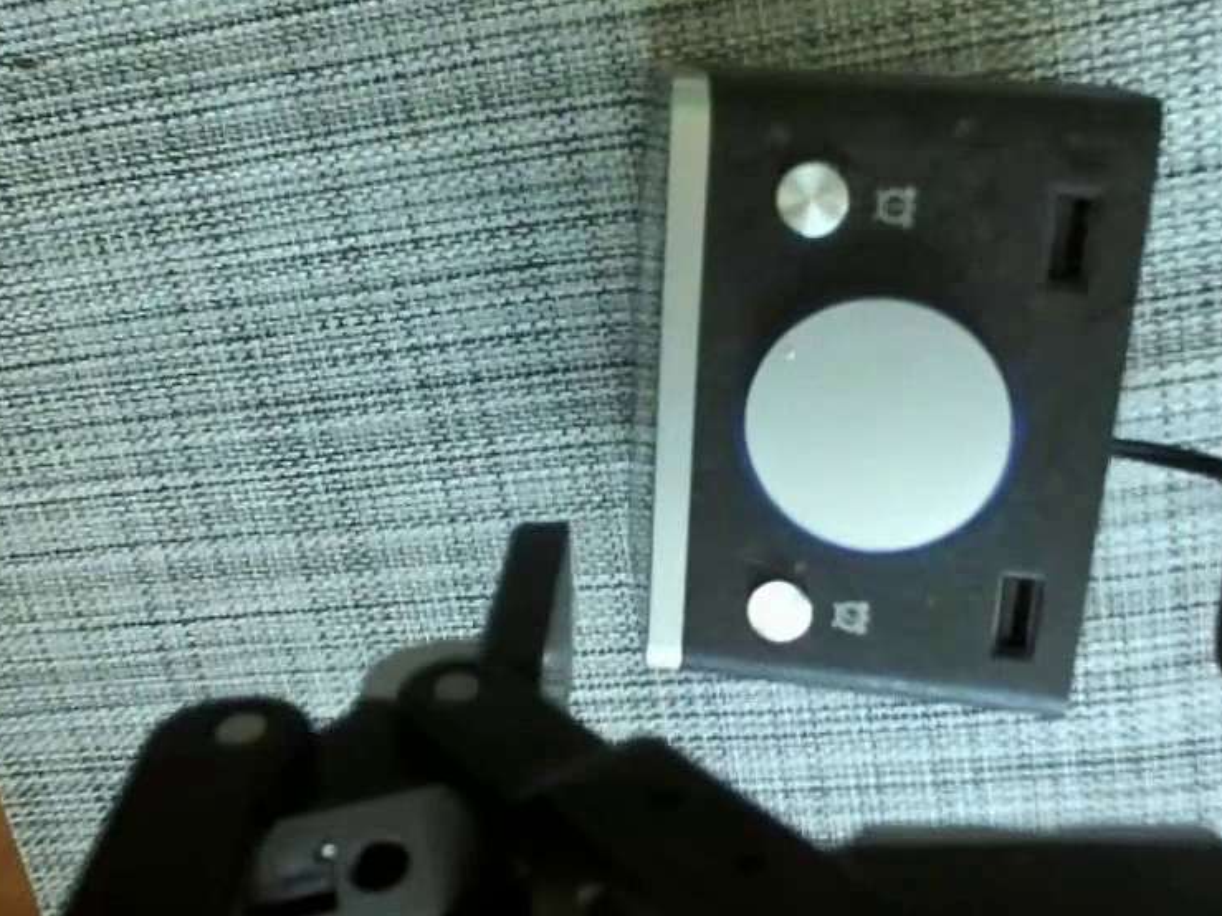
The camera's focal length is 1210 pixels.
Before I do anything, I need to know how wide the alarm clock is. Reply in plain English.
The alarm clock measures 7 cm across.
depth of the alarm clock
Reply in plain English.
The estimated depth of the alarm clock from the camera is 18 cm.
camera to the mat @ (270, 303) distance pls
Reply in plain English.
The estimated depth of the mat from the camera is 26 cm.
